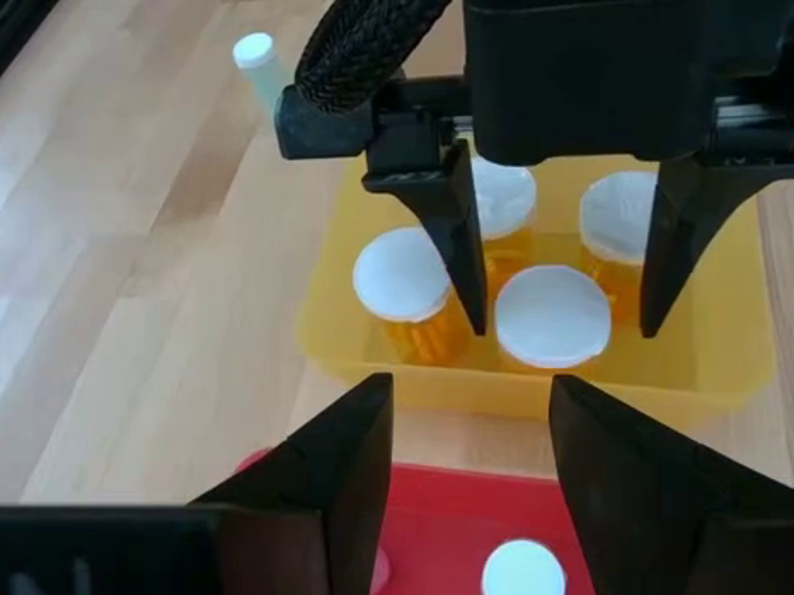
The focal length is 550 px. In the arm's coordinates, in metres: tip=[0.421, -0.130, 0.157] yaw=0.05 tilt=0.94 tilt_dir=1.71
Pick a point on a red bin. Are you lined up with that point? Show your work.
Red bin: pixel (435, 512)
Where the gripper would land if it went straight down: (493, 555)
Gap right in the image ≈ -0.025 m
Gap up in the image ≈ 0.019 m
Image right, in the arm's axes = (cos(yaw), sin(yaw)) = (cos(0.05), sin(0.05)) = (0.999, 0.050)
Image up, in the arm's axes = (-sin(yaw), cos(yaw)) = (-0.050, 0.999)
Move = gap right × image right + gap up × image up = -0.025 × (0.999, 0.050) + 0.019 × (-0.050, 0.999) = (-0.026, 0.018) m
Target = tip + move = (0.421, -0.130) + (-0.026, 0.018) = (0.395, -0.112) m
Length of the move = √((-0.026)² + 0.018²) = 0.032 m
Lined up (within 0.02 m)? 0.032 ≥ 0.02, so no
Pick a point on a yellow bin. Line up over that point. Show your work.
Yellow bin: pixel (537, 367)
Where the gripper would land if it went straight down: (493, 555)
Gap right in the image ≈ 0.023 m
Gap up in the image ≈ 0.056 m
Image right, in the arm's axes = (cos(yaw), sin(yaw)) = (cos(0.05), sin(0.05)) = (0.999, 0.050)
Image up, in the arm's axes = (-sin(yaw), cos(yaw)) = (-0.050, 0.999)
Move = gap right × image right + gap up × image up = 0.023 × (0.999, 0.050) + 0.056 × (-0.050, 0.999) = (0.020, 0.057) m
Target = tip + move = (0.421, -0.130) + (0.020, 0.057) = (0.441, -0.073) m
Length of the move = √(0.020² + 0.057²) = 0.060 m
Already lined up (within 0.02 m)? 0.060 ≥ 0.02, so no
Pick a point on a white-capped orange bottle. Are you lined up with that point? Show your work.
White-capped orange bottle: pixel (554, 319)
Where the gripper would land if it went straight down: (493, 555)
Gap right in the image ≈ 0.032 m
Gap up in the image ≈ 0.073 m
Image right, in the arm's axes = (cos(yaw), sin(yaw)) = (cos(0.05), sin(0.05)) = (0.999, 0.050)
Image up, in the arm's axes = (-sin(yaw), cos(yaw)) = (-0.050, 0.999)
Move = gap right × image right + gap up × image up = 0.032 × (0.999, 0.050) + 0.073 × (-0.050, 0.999) = (0.028, 0.075) m
Target = tip + move = (0.421, -0.130) + (0.028, 0.075) = (0.449, -0.055) m
Length of the move = √(0.028² + 0.075²) = 0.080 m
Lined up (within 0.02 m)? 0.080 ≥ 0.02, so no
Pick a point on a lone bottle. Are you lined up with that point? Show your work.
Lone bottle: pixel (256, 62)
Where the gripper would land if it went straight down: (493, 555)
Gap right in the image ≈ -0.128 m
Gap up in the image ≈ 0.287 m
Image right, in the arm's axes = (cos(yaw), sin(yaw)) = (cos(0.05), sin(0.05)) = (0.999, 0.050)
Image up, in the arm's axes = (-sin(yaw), cos(yaw)) = (-0.050, 0.999)
Move = gap right × image right + gap up × image up = -0.128 × (0.999, 0.050) + 0.287 × (-0.050, 0.999) = (-0.142, 0.280) m
Target = tip + move = (0.421, -0.130) + (-0.142, 0.280) = (0.279, 0.150) m
Length of the move = √((-0.142)² + 0.280²) = 0.314 m
Lined up (within 0.02 m)? 0.314 ≥ 0.02, so no
